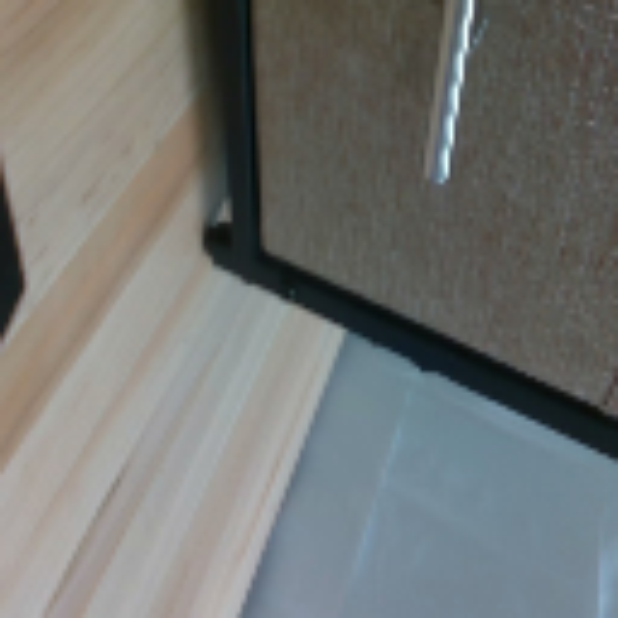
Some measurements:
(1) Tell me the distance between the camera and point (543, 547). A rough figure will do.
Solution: approximately 69 centimetres
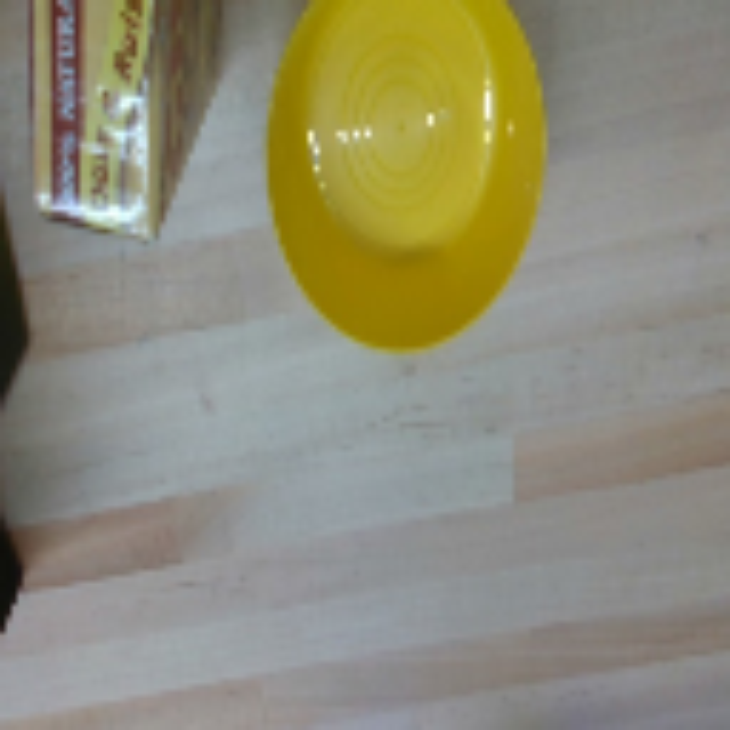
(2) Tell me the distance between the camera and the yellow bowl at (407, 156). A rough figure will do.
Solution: approximately 36 centimetres
